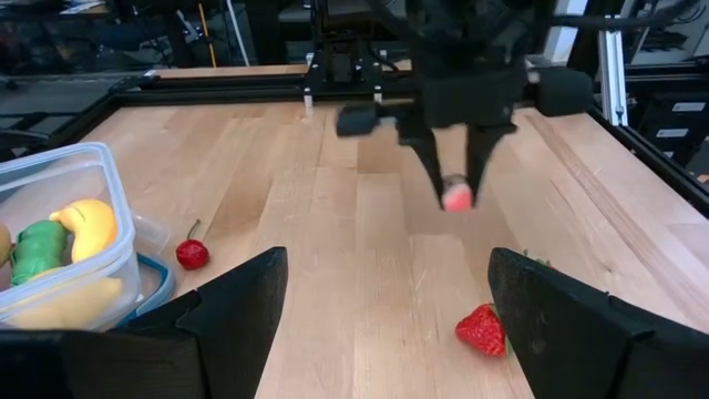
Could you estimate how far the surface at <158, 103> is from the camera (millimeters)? Roughly 571 millimeters from the viewpoint.
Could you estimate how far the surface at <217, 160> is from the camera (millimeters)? Roughly 437 millimeters from the viewpoint.
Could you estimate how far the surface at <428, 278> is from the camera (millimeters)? Roughly 287 millimeters from the viewpoint.
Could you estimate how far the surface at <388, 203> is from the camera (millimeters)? Roughly 363 millimeters from the viewpoint.
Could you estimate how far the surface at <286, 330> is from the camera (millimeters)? Roughly 254 millimeters from the viewpoint.
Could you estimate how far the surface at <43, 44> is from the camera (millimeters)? Roughly 2980 millimeters from the viewpoint.
